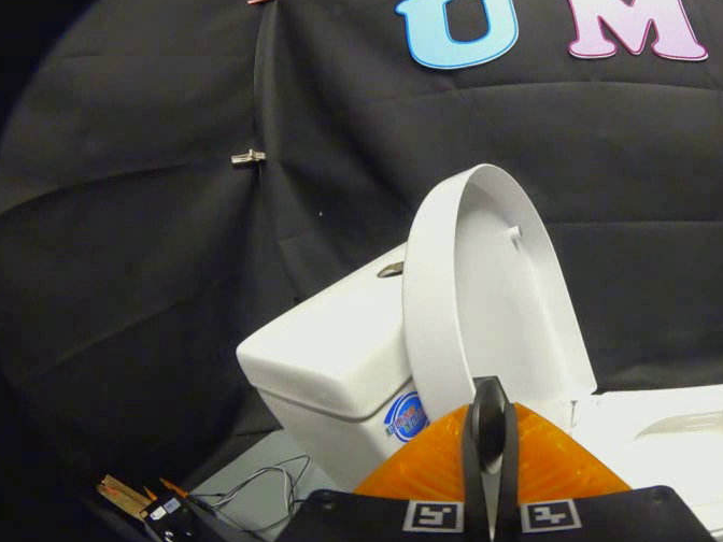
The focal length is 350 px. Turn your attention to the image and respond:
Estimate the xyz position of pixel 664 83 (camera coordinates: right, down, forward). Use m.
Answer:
(0.586, -0.485, 0.438)

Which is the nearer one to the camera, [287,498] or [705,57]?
[705,57]

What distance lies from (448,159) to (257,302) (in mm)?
735

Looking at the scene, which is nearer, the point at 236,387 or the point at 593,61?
the point at 593,61

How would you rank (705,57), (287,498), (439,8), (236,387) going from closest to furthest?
(705,57), (439,8), (287,498), (236,387)

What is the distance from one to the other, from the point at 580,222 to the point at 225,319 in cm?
101.0

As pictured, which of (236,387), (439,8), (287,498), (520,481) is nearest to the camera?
(520,481)

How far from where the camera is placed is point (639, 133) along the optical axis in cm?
50.9

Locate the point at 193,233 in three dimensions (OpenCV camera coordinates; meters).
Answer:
(-0.497, -0.112, 0.926)

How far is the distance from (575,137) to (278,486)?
4.266ft

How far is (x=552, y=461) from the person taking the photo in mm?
84

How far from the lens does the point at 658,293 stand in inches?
23.84

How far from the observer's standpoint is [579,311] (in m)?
0.72

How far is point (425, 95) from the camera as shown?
713 mm

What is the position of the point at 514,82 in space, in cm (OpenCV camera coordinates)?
(28.8, -47.4, 60.7)

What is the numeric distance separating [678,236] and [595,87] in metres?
0.43

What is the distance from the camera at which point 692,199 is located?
49.3 centimetres

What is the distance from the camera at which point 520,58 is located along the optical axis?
22.98 inches

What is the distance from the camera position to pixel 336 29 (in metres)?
0.77

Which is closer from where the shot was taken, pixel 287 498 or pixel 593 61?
pixel 593 61

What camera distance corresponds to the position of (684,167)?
0.48 metres

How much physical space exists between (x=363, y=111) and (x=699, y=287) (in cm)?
97.7

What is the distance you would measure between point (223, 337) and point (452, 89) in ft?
3.22
